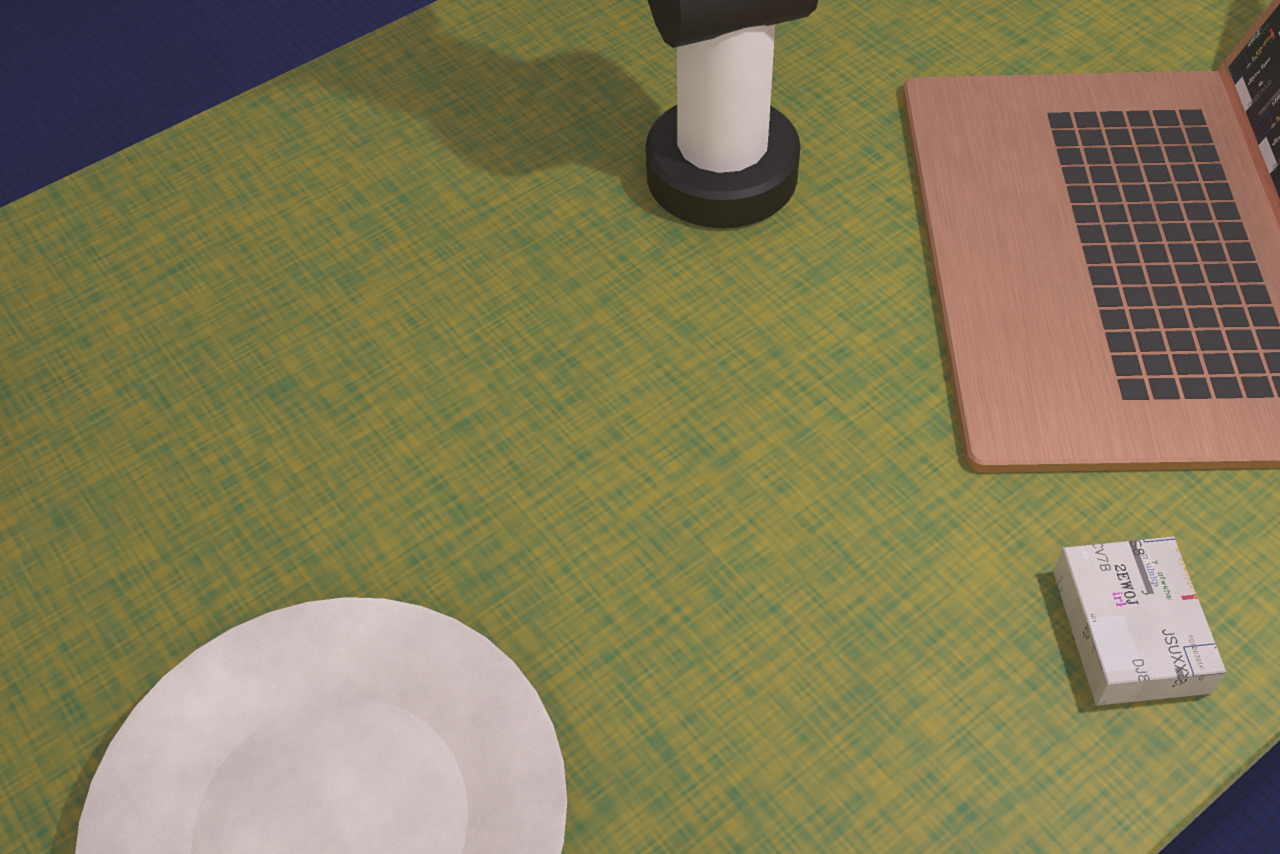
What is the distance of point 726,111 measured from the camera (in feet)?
2.95

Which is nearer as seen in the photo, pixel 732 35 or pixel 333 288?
pixel 732 35

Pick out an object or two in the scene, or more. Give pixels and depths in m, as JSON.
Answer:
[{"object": "box", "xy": [1137, 621], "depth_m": 0.740}]

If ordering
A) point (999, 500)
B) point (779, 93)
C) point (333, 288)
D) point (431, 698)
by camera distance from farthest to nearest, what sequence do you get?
point (779, 93) > point (333, 288) > point (999, 500) > point (431, 698)

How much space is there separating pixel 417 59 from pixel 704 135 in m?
0.28

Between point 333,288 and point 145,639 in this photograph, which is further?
point 333,288

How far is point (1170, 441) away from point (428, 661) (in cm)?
45.7

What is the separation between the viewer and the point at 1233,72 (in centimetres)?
100.7

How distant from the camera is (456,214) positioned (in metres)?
0.97

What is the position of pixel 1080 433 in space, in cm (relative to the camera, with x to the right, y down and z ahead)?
(26.6, 0.4, 83.3)

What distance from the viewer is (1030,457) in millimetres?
823

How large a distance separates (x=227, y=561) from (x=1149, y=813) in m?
0.53

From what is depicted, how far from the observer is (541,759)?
0.71m

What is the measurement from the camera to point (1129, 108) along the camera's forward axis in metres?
1.00

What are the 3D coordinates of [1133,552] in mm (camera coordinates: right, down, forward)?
(274, 70, 765)

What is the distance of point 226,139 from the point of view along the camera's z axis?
1028mm

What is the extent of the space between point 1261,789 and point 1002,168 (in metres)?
0.93

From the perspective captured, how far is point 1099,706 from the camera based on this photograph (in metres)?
0.74
